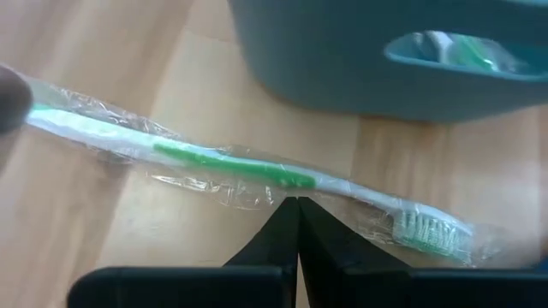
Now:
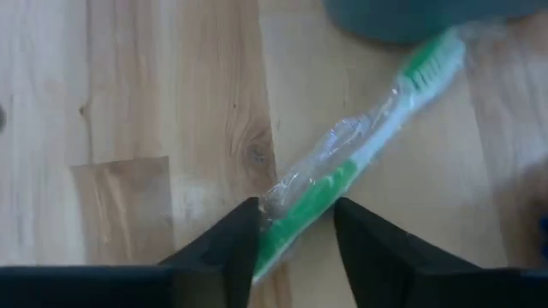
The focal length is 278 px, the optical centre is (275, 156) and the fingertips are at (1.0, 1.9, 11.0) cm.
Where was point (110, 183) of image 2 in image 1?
out of view
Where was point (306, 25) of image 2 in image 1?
[222, 55]
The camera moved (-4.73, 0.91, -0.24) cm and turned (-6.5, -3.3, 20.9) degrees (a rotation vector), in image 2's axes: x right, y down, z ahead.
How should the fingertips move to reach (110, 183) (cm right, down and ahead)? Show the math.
Same point in image 1: out of view, so can't triangulate
Estimated depth: about 11.2 cm
Right of the camera = (x - centre x) * depth / focal length = (110 - 275) * 11.2 / 278 = -6.6 cm
Down from the camera = (y - centre y) * depth / focal length = (183 - 156) * 11.2 / 278 = 1.1 cm
Offset = (right, down, depth) - fingertips = (-6.6, 1.1, 11.2) - (1.0, 1.9, 11.0) = (-7.6, -0.8, 0.2) cm
Between the fingers? no
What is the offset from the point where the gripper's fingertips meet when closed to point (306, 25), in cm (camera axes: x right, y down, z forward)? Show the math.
Same point in image 1: (222, 55)
Lens distortion: small
Corrected for the turn = (222, 55) rotated by (6.5, 3.3, -20.9) degrees = (197, 44)
Shift in x = 197 - 306 = -109 px
Pixels from centre = 197 - 275 = -78 px
Depth = (focal length * move right - pixels from centre * move ahead) / shift = (278 * (-4.73) - (-78) * (-0.24)) / (-109) = (-1314.94 - 18.72) / (-109) = -1333.66 / (-109) = 12.2 cm
Right of the camera = (x - centre x) * depth / focal length = (306 - 275) * 12.2 / 278 = 1.4 cm
Down from the camera = (y - centre y) * depth / focal length = (25 - 156) * 12.2 / 278 = -5.7 cm
Offset = (right, down, depth) - fingertips = (1.4, -5.7, 12.2) - (1.0, 1.9, 11.0) = (0.4, -7.6, 1.2) cm
Between the fingers? no
